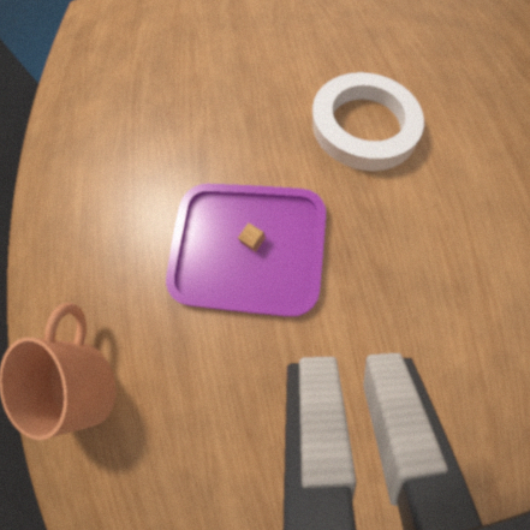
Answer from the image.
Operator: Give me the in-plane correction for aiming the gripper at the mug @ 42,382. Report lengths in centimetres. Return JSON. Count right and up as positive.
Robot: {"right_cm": -27.1, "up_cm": -15.0}
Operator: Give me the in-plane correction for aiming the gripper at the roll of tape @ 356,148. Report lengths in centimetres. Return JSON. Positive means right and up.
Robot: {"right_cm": 4.3, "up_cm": 4.7}
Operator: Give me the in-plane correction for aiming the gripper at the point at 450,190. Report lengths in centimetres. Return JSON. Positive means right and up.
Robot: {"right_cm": 14.3, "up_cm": 1.0}
